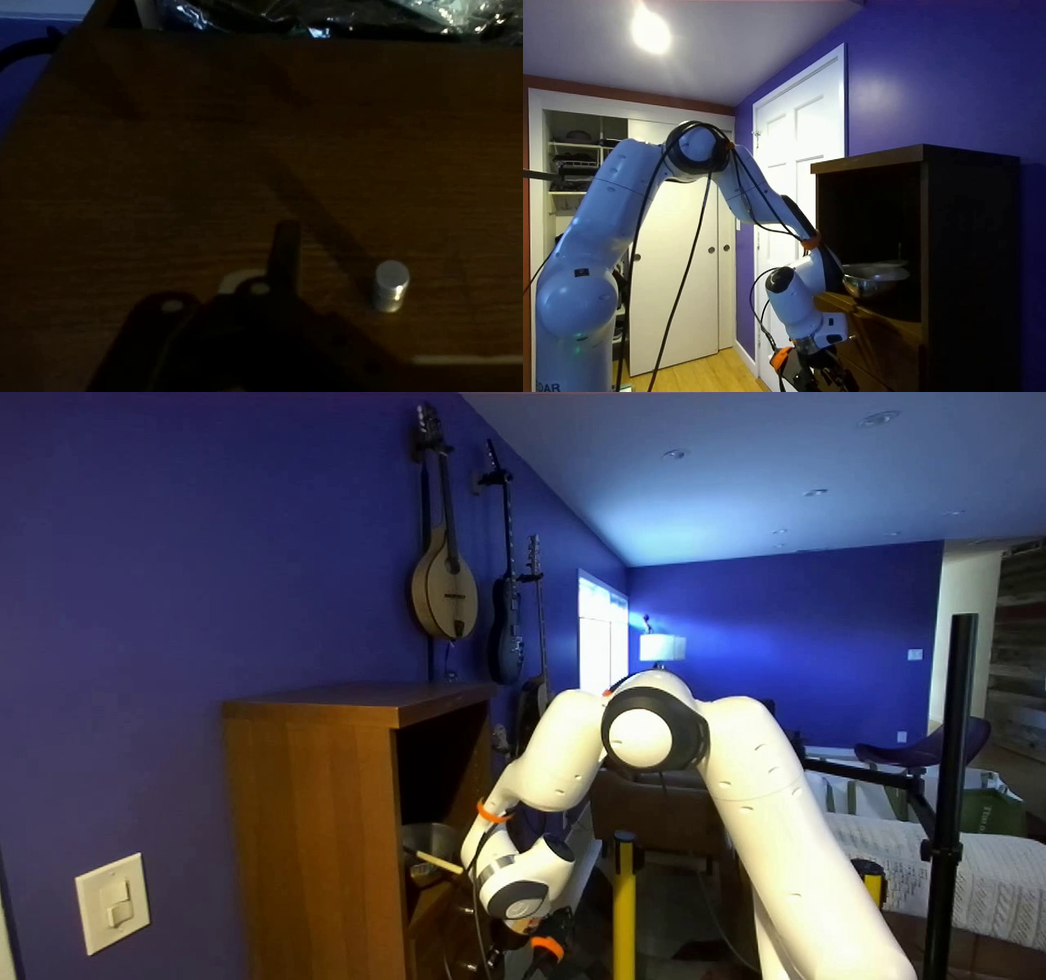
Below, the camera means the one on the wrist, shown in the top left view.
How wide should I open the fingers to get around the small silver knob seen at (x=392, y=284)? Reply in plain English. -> That'd be about 1.2 cm.
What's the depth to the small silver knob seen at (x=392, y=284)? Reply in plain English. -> Around 17.4 cm.
